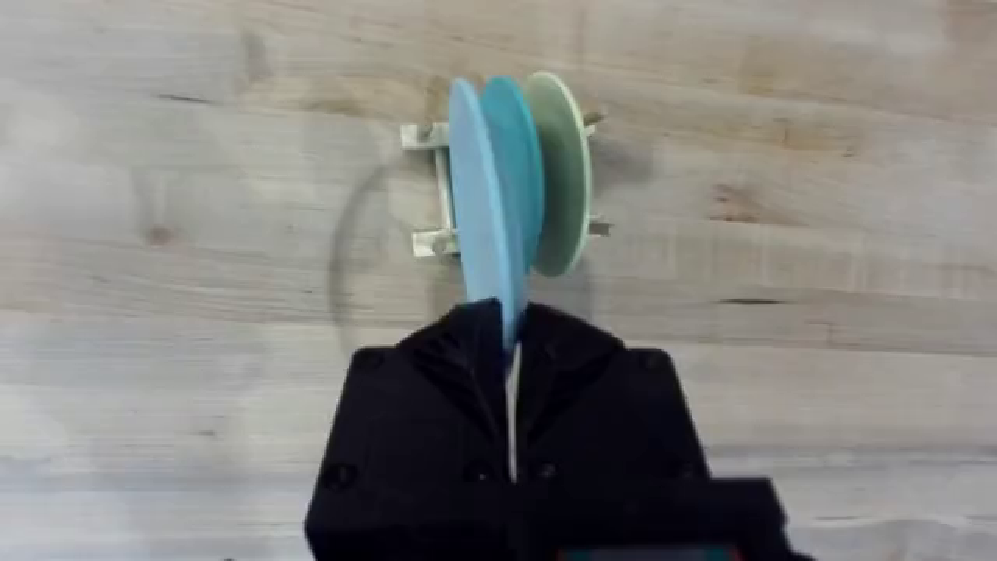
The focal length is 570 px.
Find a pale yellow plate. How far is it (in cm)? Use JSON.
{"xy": [561, 164], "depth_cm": 29.2}
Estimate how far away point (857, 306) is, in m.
0.439
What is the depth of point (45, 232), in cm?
34.0
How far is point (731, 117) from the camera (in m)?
0.405
